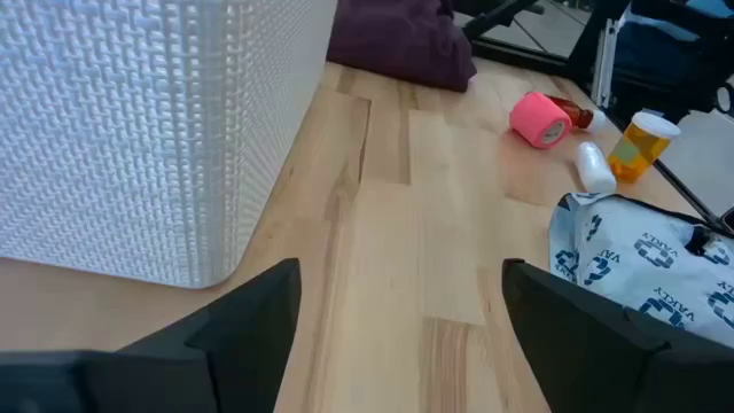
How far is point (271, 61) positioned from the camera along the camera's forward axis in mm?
161

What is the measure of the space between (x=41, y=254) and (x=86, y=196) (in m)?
0.058

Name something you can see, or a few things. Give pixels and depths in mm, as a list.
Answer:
- amber pill bottle [641, 146]: 402 mm

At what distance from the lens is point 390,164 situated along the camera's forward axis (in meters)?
0.328

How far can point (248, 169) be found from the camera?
0.555ft

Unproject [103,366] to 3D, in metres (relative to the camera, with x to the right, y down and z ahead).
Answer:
(-0.027, 0.016, 0.037)

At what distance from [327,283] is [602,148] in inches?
16.29

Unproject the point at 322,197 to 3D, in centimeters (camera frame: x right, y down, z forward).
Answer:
(-3.5, -1.0, 27.7)

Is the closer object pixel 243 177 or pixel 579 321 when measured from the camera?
pixel 579 321

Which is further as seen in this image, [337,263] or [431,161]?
[431,161]

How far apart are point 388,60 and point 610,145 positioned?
0.305m

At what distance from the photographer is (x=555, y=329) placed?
81 mm

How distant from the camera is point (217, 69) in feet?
0.380

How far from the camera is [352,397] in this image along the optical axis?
0.180m

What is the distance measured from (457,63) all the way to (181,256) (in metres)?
0.418

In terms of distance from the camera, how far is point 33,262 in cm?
18.8

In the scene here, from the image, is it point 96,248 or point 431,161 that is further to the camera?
point 431,161

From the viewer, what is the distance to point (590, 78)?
2.448ft
